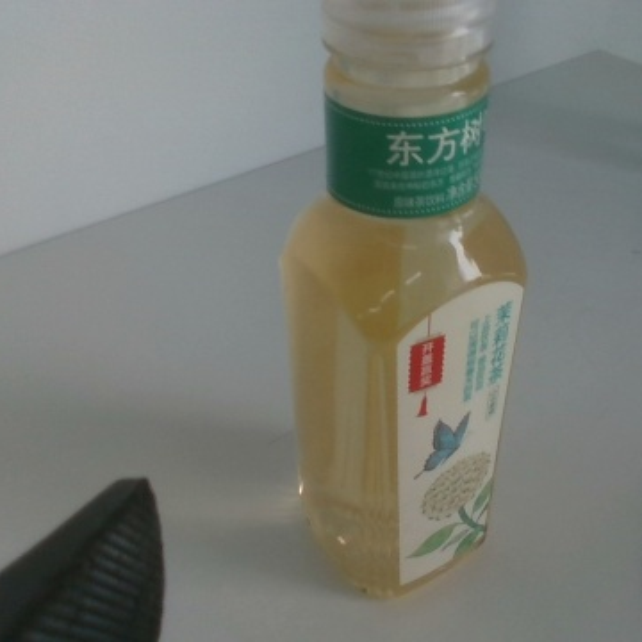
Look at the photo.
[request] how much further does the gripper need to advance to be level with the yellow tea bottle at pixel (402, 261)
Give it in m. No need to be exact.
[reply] around 0.09 m
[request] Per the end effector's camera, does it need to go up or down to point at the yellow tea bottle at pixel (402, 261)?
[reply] up
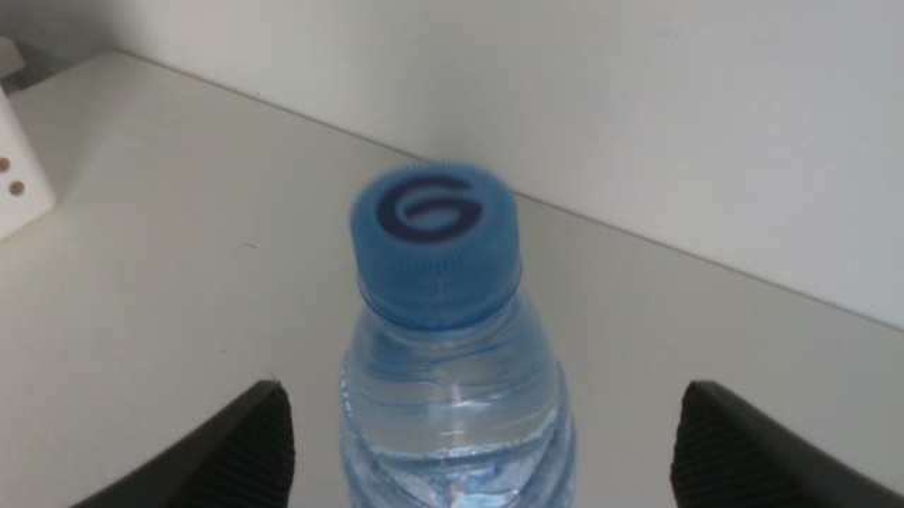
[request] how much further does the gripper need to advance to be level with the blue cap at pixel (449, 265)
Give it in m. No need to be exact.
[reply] around 0.24 m
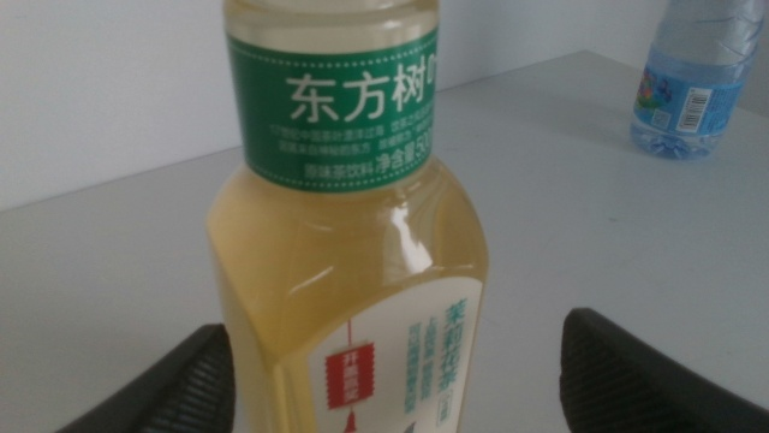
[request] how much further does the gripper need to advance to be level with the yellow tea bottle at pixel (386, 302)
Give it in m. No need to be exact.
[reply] around 0.11 m
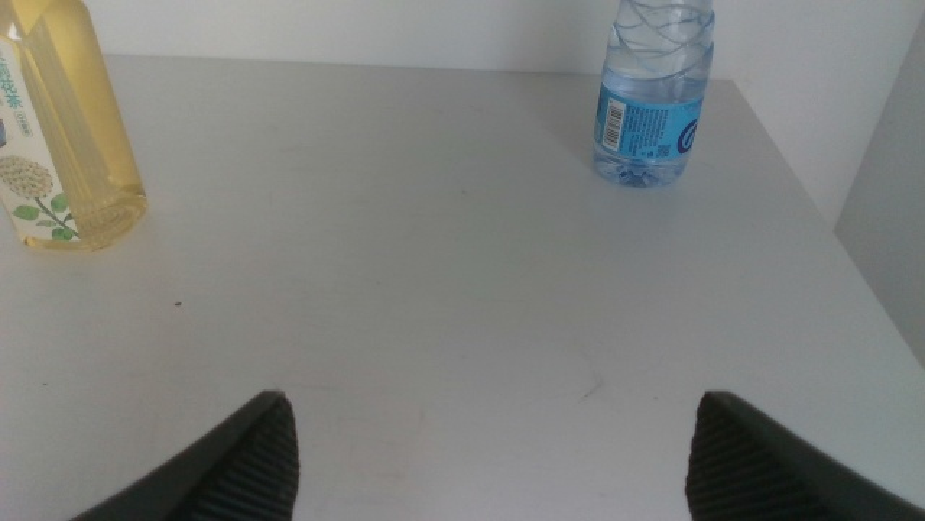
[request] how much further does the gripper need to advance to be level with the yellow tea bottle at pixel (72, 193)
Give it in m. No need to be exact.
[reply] around 0.25 m
